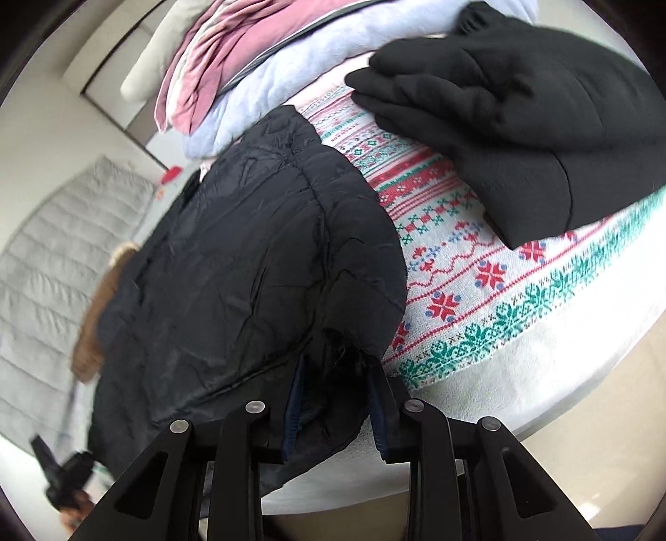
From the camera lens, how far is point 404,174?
18.2 cm

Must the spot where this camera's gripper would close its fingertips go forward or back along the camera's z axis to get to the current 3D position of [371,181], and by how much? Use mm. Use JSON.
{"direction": "forward", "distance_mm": 70}

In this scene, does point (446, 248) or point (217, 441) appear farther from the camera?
point (446, 248)

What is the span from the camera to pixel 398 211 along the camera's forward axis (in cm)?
16.5

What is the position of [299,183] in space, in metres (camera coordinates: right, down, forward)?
(-0.030, -0.096, 0.219)

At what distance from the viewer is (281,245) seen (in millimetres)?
173

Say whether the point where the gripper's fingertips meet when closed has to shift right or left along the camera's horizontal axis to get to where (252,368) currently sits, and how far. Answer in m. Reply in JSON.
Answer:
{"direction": "left", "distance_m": 0.047}

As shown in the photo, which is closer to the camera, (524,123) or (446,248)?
(524,123)

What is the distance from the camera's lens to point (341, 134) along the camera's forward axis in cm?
28.0

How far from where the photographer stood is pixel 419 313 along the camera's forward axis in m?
0.124

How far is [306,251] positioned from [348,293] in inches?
2.22

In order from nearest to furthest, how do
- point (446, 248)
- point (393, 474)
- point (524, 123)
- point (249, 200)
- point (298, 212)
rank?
point (524, 123), point (393, 474), point (446, 248), point (298, 212), point (249, 200)

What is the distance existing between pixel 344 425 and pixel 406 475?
39mm

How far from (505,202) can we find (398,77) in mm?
138

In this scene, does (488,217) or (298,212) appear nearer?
(488,217)

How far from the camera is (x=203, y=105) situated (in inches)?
17.87

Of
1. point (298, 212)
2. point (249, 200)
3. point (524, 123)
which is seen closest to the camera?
point (524, 123)

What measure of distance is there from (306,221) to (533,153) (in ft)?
0.476

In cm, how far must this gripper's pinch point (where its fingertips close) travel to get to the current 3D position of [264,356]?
4.0

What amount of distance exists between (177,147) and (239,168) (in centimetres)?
238.2

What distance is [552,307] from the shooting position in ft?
0.282

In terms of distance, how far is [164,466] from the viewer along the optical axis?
0.049 m

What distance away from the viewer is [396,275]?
0.120 m

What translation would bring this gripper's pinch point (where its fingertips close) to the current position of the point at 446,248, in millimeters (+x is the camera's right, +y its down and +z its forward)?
(62, -59, 3)

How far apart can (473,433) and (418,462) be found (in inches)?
0.98

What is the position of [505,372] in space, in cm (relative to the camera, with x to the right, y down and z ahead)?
(7.3, 3.5, 8.6)

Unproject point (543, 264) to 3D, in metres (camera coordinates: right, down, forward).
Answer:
(0.106, -0.012, 0.097)
